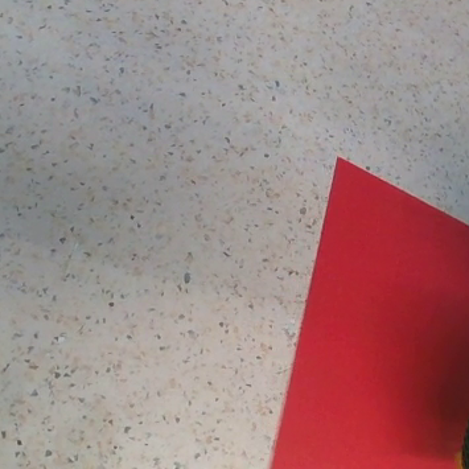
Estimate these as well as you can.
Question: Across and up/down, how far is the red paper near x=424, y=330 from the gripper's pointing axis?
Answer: 5.0in right; 4.8in down.

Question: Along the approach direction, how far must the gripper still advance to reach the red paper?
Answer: Approx. 7.5in.

